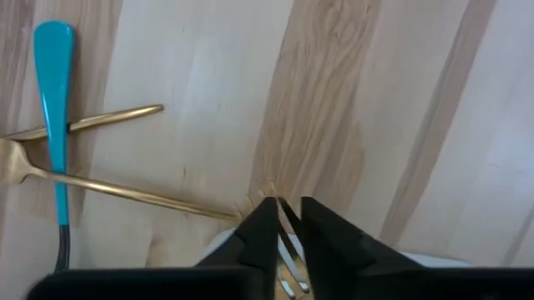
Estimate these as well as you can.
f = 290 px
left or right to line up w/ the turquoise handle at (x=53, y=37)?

left

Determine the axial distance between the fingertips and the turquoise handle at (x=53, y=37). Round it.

6 cm

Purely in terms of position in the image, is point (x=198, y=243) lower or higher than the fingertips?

lower

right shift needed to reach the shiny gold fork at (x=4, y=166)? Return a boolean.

false

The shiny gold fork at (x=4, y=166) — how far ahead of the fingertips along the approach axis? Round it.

5 cm

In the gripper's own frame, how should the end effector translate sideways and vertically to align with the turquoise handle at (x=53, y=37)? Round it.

left 12 cm, up 6 cm

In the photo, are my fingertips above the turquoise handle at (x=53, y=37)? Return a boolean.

false

